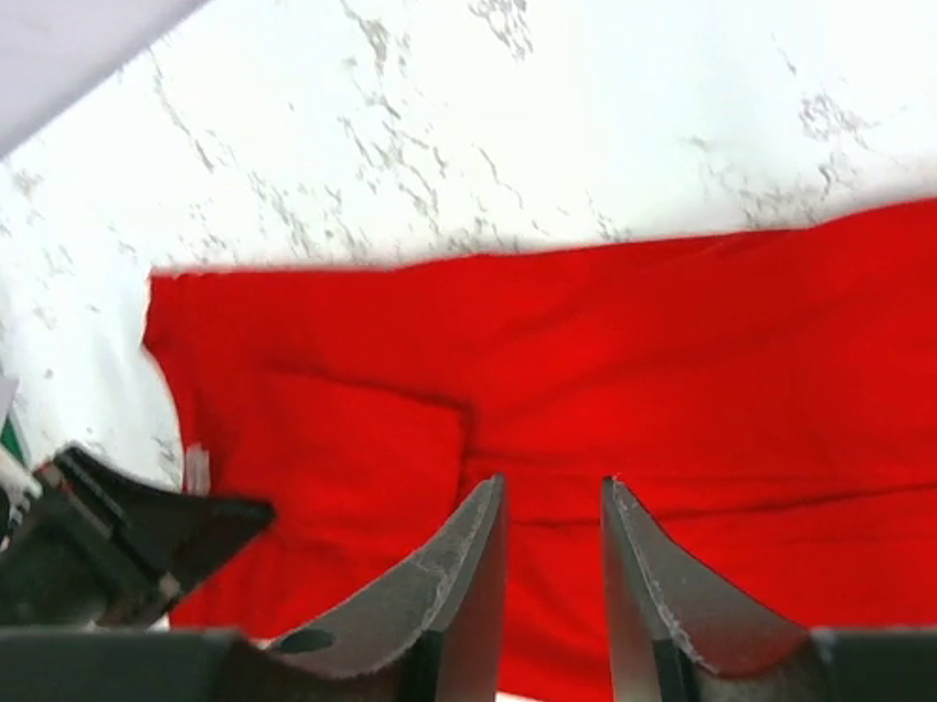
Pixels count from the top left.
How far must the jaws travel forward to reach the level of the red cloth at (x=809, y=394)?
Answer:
12.8 cm.
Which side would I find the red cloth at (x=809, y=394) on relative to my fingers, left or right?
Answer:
Right.
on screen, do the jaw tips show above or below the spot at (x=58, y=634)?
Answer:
Above.
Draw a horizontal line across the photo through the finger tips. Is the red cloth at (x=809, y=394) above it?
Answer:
Yes.
